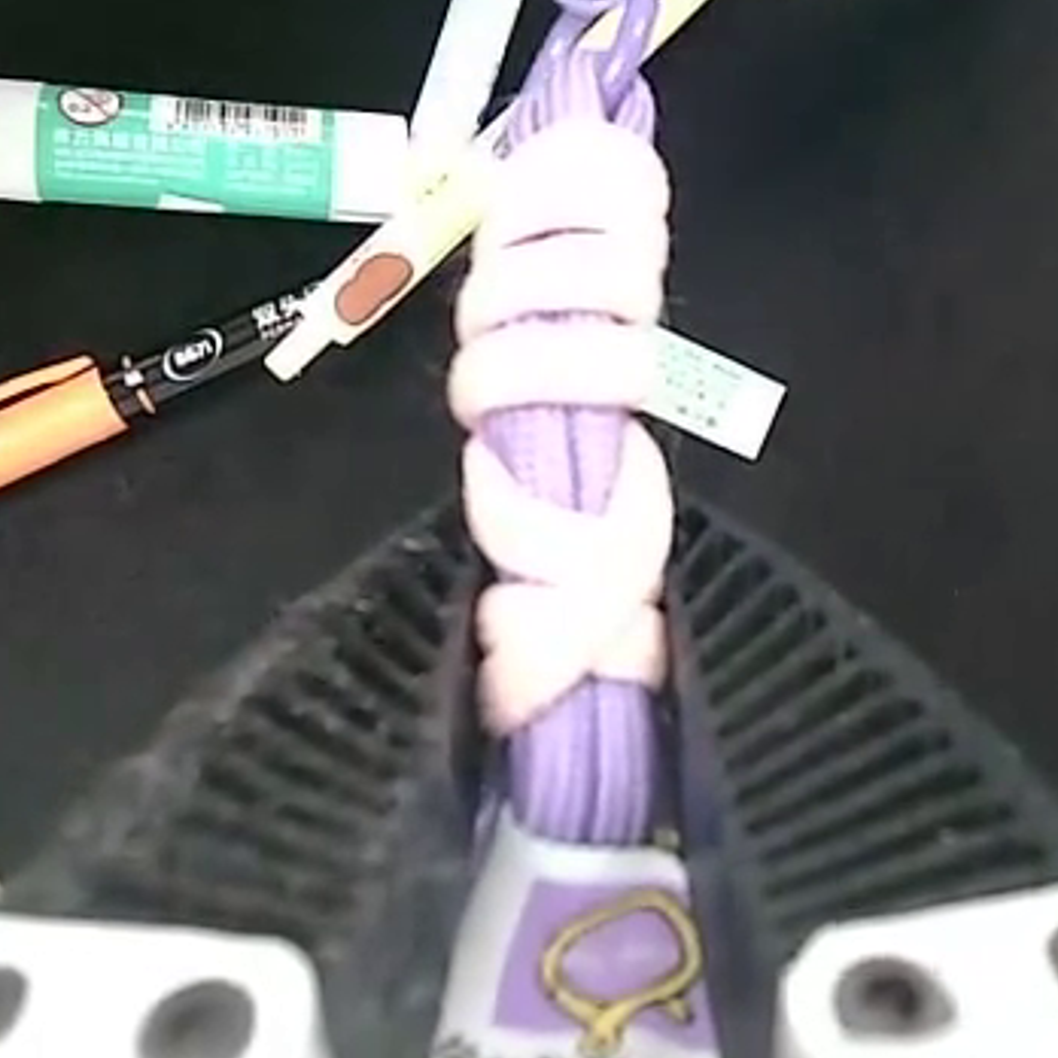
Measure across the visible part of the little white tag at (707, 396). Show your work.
Physical size ≈ 1.7 cm
Edges: (690, 432), (728, 356)
Size in pixels = √((728 − 690)² + (432 − 356)²) = 85 px
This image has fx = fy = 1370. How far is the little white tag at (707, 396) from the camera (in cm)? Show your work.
Distance = focal length × physical size ÷ size in pixels = 1370 × 1.7 ÷ 85 = 27.4 cm
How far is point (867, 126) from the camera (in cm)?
27.6
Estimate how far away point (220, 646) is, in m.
0.253
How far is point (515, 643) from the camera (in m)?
0.107
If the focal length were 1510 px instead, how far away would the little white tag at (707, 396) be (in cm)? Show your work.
Distance = focal length × physical size ÷ size in pixels = 1510 × 1.7 ÷ 85 = 30.2 cm
